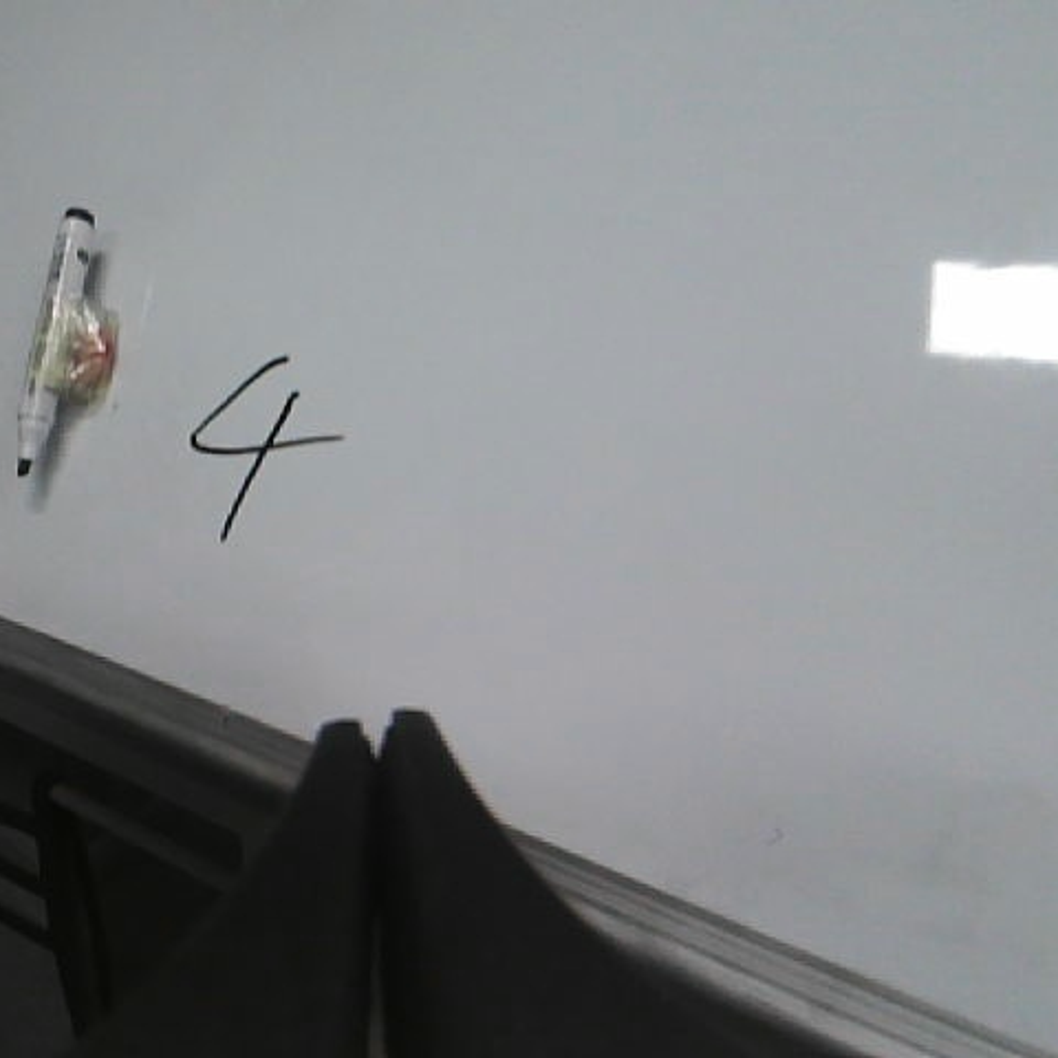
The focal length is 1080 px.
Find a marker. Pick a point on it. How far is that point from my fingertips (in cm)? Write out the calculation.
Where the fingertips would meet: pixel (385, 799), depth ≈ 11.7 cm
Marker: pixel (78, 225), depth ≈ 49.5 cm
Ahead = object depth − fingertip depth = 49.5 − 11.7 = 37.8 cm
Right of the fingertips ≈ -13.8 cm
Down from the fingertips ≈ -16.0 cm
Distance = √(ahead² + right² + down²) = √(37.8² + (-13.8)² + (-16.0)²) = 43.3 cm
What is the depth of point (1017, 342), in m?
0.295
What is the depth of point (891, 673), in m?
0.282
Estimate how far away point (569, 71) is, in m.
0.406
